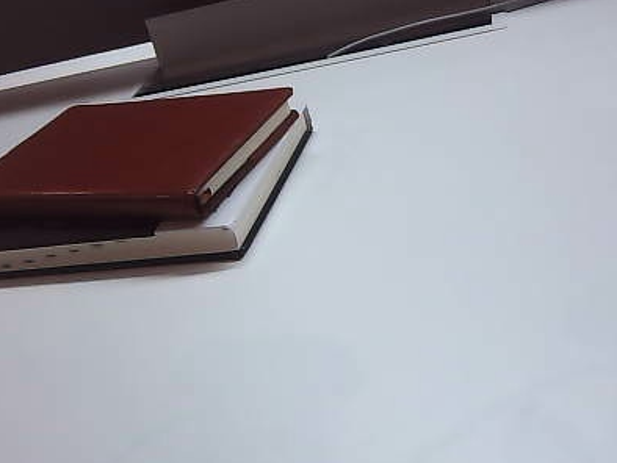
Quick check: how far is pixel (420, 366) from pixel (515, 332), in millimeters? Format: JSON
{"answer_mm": 44}
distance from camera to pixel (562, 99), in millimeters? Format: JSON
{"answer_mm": 491}
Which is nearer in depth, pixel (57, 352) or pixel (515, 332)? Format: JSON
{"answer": "pixel (515, 332)"}
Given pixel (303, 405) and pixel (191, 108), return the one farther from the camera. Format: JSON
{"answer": "pixel (191, 108)"}
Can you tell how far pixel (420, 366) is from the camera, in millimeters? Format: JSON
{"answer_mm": 303}
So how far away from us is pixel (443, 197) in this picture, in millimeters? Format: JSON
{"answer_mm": 422}
